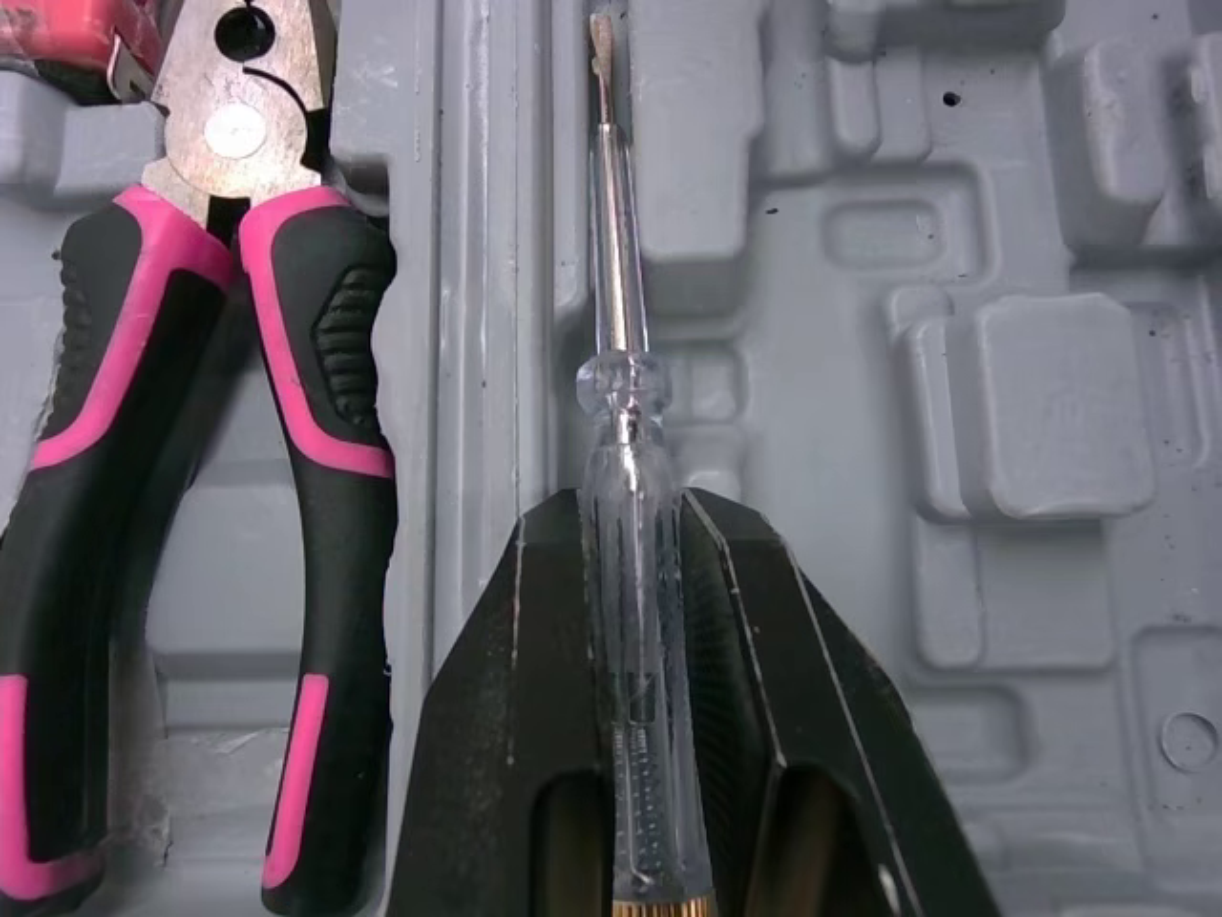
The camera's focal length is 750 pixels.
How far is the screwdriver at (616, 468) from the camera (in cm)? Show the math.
True size: about 1.1 cm
Opposite edges: (585, 471), (669, 464)
Apparent size = sqrt((669 - 585)^2 + (471 - 464)^2) = 84 px
Distance from the camera = focal length * true size / apparent size = 750 * 1.1 / 84 = 9.8 cm
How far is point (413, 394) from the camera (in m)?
0.104
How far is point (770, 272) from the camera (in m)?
0.123
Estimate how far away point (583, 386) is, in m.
0.107
